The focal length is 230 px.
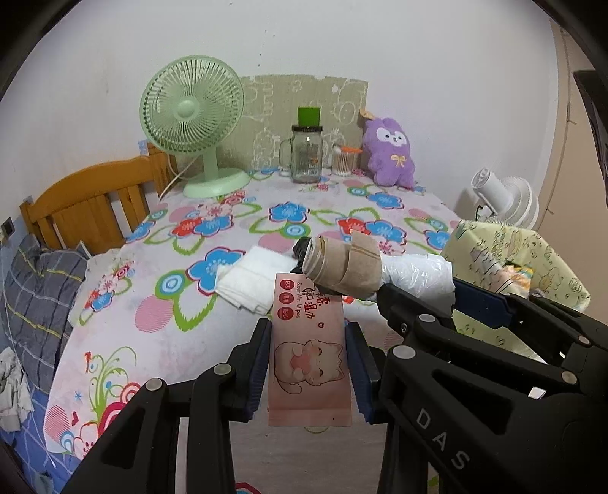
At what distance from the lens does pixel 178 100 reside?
29.7cm

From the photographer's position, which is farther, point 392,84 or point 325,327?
point 392,84

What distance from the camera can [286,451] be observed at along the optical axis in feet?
0.45

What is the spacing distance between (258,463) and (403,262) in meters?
0.18

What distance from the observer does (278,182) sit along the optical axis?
0.54 metres

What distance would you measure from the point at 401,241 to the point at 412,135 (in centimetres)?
48.1

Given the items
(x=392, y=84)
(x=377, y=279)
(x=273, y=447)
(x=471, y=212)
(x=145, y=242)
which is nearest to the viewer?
(x=377, y=279)

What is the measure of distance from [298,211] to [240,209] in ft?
0.37

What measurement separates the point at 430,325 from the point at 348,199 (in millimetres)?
428

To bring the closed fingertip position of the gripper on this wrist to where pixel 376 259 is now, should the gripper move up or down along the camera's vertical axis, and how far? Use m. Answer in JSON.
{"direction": "up", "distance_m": 0.038}

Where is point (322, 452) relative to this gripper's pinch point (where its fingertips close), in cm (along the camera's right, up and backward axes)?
(1.2, -10.8, -0.6)

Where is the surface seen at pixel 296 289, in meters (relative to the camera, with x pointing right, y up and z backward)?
(-0.005, -0.014, -0.134)

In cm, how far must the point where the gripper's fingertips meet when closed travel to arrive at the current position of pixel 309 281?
2.7

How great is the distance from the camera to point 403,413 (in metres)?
0.05

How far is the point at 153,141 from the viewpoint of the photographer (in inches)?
13.88

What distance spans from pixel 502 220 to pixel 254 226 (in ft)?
2.58

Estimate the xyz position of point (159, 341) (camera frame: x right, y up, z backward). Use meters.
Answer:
(-0.156, -0.081, -0.205)

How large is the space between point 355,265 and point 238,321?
16.5cm

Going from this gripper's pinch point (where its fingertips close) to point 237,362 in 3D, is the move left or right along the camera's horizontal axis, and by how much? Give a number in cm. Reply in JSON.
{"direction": "left", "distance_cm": 2.6}

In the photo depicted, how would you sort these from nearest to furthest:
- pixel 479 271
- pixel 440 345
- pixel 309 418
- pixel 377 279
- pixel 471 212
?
pixel 440 345, pixel 309 418, pixel 377 279, pixel 479 271, pixel 471 212

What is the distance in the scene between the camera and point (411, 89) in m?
0.50

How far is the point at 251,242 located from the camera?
346mm

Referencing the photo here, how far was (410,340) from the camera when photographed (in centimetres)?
7.8

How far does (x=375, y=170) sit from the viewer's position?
549mm

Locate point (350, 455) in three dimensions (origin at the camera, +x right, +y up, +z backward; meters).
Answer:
(0.034, -0.146, -0.134)

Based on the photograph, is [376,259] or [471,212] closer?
[376,259]

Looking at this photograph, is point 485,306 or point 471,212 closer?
point 485,306
